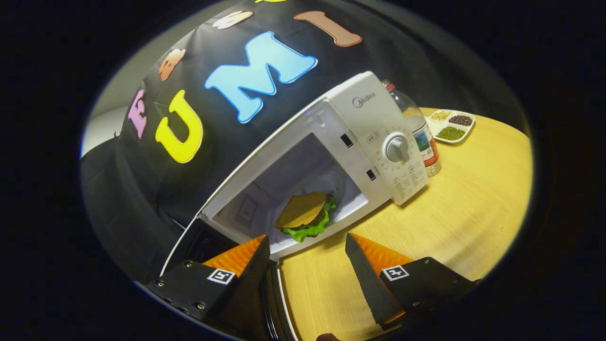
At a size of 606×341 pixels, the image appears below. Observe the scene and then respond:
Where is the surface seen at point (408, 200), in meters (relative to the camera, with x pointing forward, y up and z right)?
(0.240, -0.049, 0.187)

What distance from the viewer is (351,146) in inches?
7.33

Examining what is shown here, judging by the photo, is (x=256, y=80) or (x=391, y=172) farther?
(x=256, y=80)

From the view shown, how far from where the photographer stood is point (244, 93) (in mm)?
426

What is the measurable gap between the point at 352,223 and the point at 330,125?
20.4 cm

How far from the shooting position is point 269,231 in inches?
14.34

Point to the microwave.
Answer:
(331, 156)

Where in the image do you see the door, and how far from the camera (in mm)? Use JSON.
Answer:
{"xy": [189, 237], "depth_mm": 183}

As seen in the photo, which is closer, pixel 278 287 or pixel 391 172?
pixel 391 172

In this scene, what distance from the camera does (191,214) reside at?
65.2cm

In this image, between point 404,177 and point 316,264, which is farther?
point 316,264

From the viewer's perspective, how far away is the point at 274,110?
462 millimetres

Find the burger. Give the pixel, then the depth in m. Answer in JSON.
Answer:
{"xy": [305, 213], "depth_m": 0.280}

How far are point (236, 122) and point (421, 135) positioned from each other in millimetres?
539

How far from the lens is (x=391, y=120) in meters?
0.156

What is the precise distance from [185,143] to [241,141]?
0.285m

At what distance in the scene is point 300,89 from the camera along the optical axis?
0.428m

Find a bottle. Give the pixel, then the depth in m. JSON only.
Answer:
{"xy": [421, 132], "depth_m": 0.186}

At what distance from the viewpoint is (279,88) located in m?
0.424

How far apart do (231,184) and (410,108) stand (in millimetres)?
296

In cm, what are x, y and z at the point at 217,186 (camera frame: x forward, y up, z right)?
(59.3, -5.0, -39.2)
